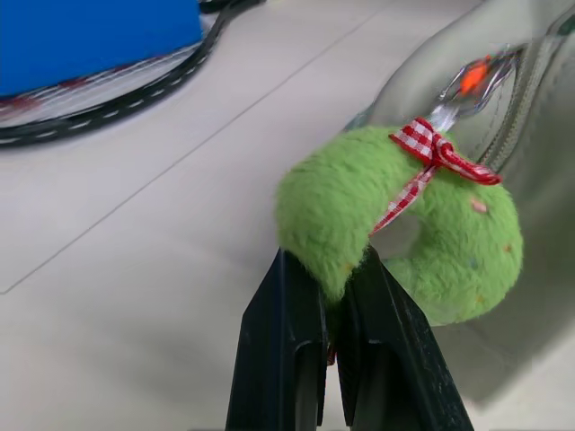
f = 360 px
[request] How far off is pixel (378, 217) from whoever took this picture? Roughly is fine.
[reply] 7 centimeters.
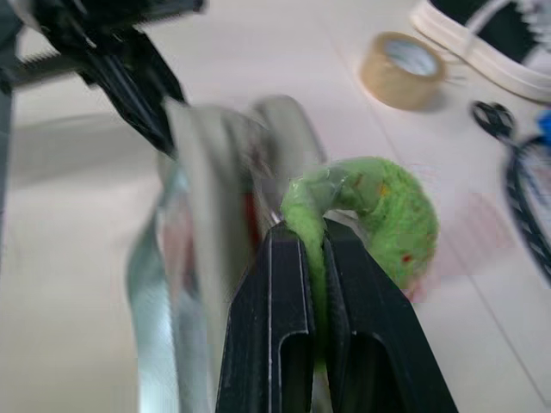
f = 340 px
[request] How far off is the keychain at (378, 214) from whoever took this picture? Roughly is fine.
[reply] 11 centimeters.
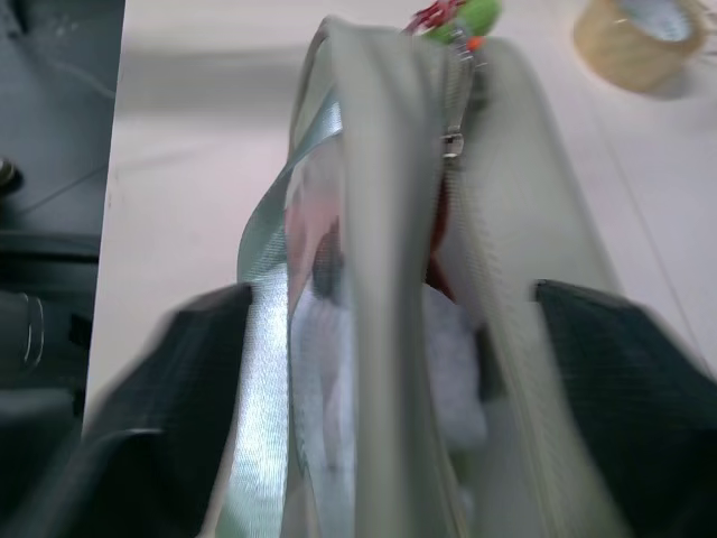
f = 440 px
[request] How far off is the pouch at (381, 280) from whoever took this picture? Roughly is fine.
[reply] 9 centimeters.
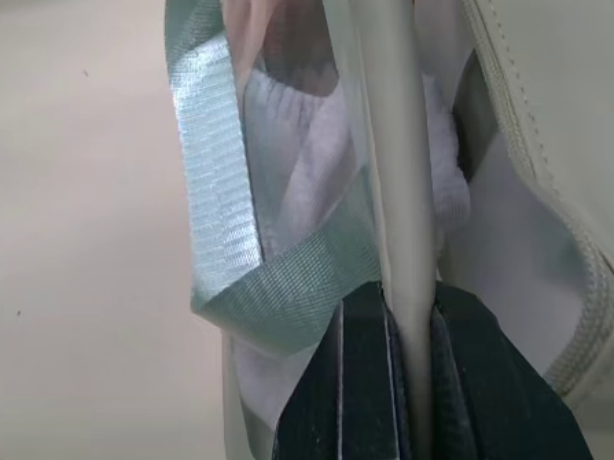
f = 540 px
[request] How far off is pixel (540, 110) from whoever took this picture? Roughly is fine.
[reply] 11 centimeters.
